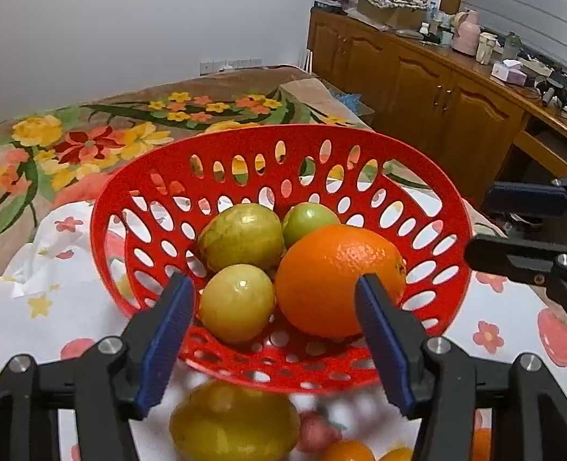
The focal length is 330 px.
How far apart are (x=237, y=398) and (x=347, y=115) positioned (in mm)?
1182

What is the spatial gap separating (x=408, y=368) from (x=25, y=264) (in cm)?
62.3

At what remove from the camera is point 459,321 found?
265mm

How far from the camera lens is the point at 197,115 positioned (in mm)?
1055

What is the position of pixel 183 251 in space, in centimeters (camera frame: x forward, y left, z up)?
(25.3, 7.9, -1.7)

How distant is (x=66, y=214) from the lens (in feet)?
1.73

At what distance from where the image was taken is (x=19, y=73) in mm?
1284

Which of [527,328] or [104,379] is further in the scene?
[527,328]

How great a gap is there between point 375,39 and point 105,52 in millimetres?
1537

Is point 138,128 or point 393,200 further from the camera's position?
point 138,128

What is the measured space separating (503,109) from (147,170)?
134.6cm

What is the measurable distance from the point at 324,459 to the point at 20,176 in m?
0.99

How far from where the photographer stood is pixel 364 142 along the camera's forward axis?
0.28 metres

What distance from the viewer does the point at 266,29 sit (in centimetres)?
187.8

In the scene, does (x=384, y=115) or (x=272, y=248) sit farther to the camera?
(x=384, y=115)

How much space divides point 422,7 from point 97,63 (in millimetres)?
1872

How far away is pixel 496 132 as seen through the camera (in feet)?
3.64

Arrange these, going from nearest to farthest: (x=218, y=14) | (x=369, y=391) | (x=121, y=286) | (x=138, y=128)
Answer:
(x=369, y=391) < (x=121, y=286) < (x=138, y=128) < (x=218, y=14)

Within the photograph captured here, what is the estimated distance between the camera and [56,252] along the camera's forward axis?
0.47m

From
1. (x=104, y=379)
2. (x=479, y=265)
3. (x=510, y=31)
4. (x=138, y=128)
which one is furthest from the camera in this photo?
(x=510, y=31)

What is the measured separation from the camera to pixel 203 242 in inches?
10.01

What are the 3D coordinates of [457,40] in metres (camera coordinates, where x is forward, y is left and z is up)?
(1.319, -0.906, 0.940)

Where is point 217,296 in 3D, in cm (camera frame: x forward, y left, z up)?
(21.3, 4.3, -4.4)
